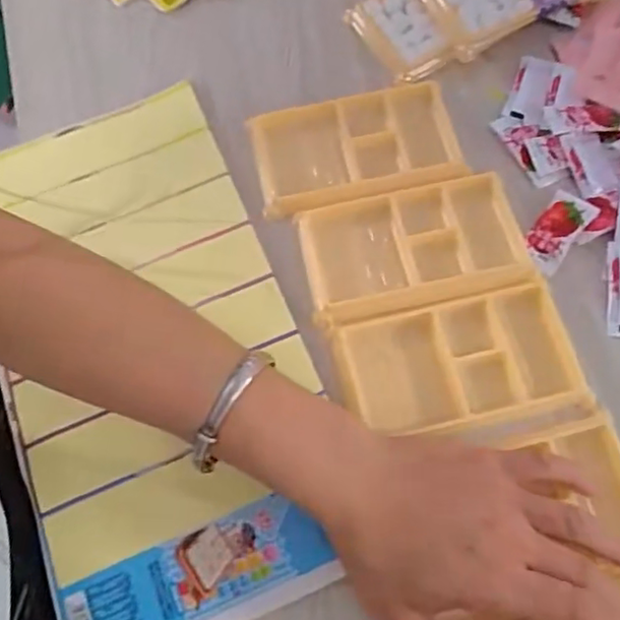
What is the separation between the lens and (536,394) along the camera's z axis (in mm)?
362

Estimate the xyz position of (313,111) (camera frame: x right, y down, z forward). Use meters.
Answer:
(0.002, -0.136, 0.429)

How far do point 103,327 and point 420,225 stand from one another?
209 mm

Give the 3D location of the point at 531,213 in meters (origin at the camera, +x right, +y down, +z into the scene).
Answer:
(0.142, -0.062, 0.407)

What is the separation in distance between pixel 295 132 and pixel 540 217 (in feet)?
0.55

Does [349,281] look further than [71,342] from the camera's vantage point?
Yes

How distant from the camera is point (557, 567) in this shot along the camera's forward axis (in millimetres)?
301

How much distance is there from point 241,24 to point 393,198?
19.0 centimetres

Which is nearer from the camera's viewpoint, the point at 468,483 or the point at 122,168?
the point at 468,483

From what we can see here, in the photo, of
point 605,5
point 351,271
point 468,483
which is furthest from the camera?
point 605,5

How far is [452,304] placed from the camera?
38.2 centimetres

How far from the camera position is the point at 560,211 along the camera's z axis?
15.92 inches

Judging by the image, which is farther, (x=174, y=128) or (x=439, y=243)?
(x=174, y=128)

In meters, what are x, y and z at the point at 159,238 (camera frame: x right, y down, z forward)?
(-0.098, -0.047, 0.411)

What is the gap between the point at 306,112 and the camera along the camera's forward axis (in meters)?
0.43

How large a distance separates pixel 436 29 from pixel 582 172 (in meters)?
0.14

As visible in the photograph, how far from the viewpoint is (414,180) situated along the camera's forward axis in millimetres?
409

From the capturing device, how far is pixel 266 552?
1.132ft

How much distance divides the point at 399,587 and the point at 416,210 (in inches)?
8.67

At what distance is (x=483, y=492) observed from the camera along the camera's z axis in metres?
0.31

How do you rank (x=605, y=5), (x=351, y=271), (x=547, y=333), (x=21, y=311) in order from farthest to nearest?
(x=605, y=5), (x=351, y=271), (x=547, y=333), (x=21, y=311)

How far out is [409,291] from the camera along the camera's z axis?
37.9cm

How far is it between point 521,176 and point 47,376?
0.31 metres
